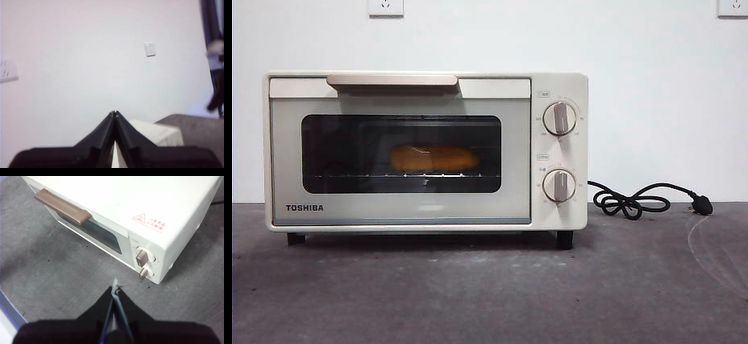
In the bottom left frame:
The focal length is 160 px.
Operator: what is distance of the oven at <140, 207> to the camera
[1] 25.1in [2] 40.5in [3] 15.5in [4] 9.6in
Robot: 4
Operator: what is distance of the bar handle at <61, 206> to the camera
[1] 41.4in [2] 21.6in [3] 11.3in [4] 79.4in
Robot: 3
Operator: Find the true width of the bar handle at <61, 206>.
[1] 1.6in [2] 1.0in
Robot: 2
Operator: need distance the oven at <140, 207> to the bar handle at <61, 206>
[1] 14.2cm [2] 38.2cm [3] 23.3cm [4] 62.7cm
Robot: 1
